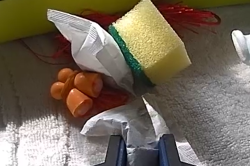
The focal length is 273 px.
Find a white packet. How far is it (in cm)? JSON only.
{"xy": [92, 49], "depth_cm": 12.4}
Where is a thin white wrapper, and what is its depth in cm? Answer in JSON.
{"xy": [136, 126], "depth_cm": 11.6}
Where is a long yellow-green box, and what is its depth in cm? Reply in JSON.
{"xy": [96, 3], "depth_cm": 16.7}
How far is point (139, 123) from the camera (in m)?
0.120
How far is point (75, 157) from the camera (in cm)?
12.8
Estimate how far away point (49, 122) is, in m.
0.137
